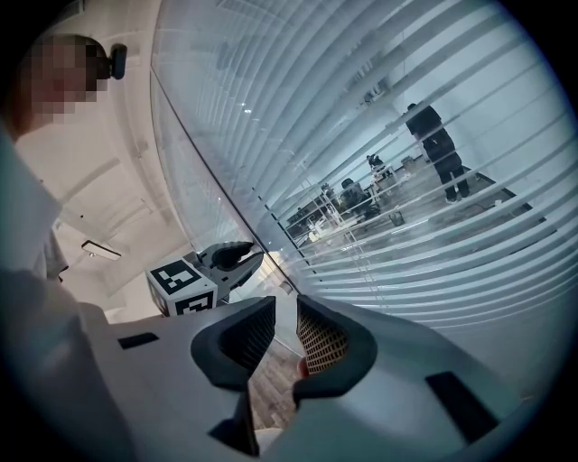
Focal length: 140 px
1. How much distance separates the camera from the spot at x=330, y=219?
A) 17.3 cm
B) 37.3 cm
A
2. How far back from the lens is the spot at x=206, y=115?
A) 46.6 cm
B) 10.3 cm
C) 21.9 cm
C
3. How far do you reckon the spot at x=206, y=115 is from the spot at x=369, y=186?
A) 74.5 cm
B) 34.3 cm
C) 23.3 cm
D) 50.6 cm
B
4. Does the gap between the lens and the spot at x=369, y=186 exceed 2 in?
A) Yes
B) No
A
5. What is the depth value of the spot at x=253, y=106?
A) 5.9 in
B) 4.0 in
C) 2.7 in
A
